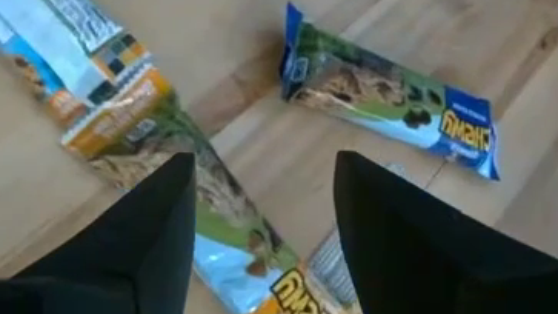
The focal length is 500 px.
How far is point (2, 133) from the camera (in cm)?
16.8
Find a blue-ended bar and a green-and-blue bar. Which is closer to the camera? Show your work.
Blue-ended bar: at (392, 100), depth: about 21.5 cm
Green-and-blue bar: at (246, 254), depth: about 17.1 cm
Compare the depths: 17.1 < 21.5
Answer: green-and-blue bar
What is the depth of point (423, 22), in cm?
25.6
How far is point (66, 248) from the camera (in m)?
0.066
